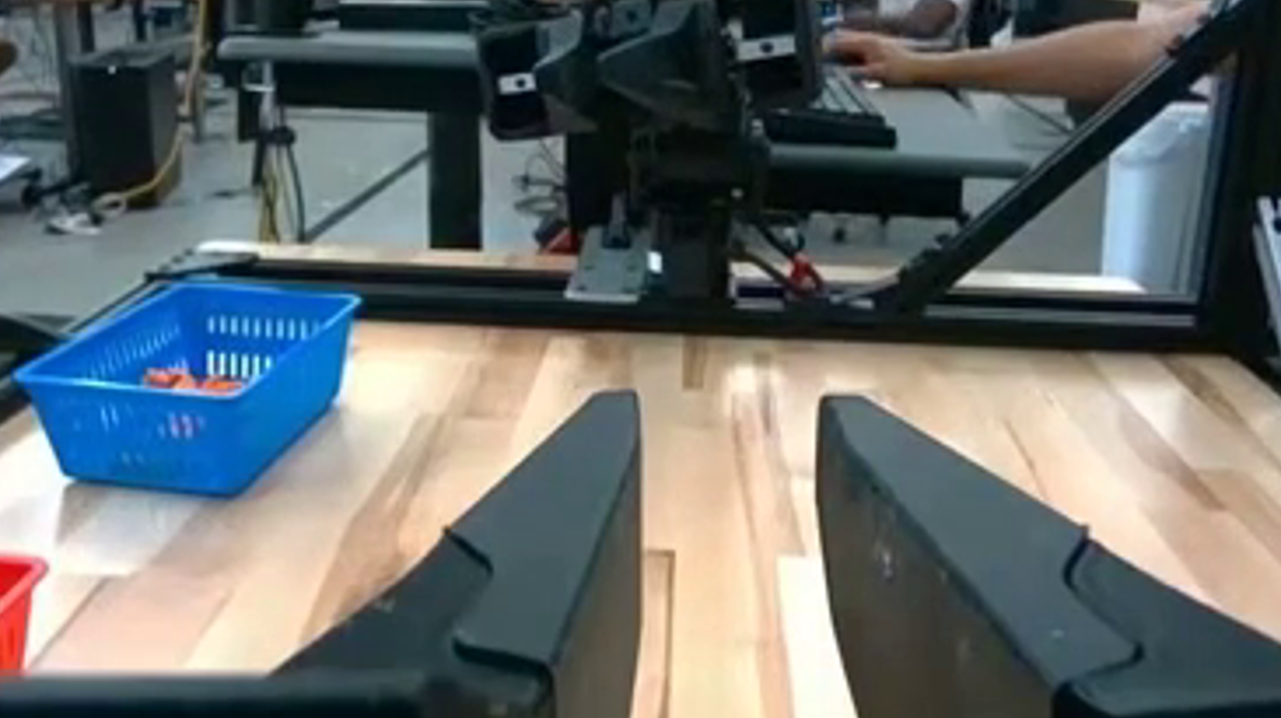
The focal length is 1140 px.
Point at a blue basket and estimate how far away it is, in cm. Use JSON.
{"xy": [148, 439], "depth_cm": 51.4}
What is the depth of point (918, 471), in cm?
8.7
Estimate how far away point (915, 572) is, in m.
0.08
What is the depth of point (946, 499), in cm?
8.2
